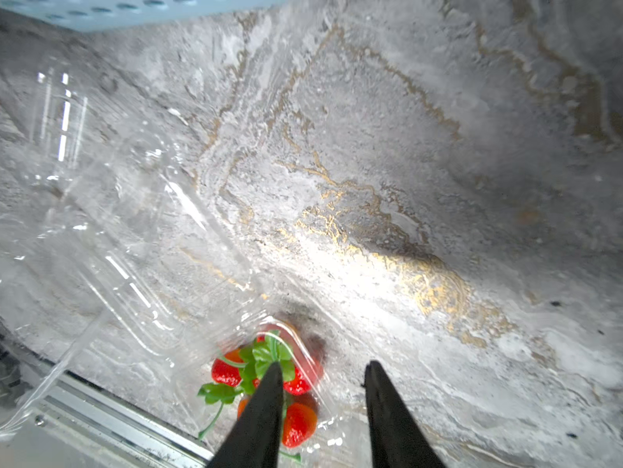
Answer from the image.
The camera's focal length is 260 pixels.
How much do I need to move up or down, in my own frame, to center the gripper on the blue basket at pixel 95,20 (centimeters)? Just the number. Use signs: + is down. -11.7
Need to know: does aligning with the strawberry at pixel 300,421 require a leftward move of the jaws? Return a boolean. true
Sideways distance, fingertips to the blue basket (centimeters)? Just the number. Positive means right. -11.9
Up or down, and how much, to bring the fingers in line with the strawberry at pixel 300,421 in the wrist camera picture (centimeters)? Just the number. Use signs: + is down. +8.6
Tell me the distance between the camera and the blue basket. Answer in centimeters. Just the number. 13.2
